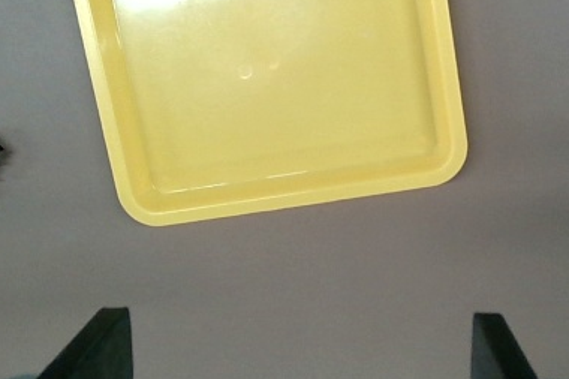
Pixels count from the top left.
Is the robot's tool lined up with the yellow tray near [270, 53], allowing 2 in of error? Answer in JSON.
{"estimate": false}
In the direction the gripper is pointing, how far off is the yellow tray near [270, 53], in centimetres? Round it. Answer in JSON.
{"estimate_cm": 40}
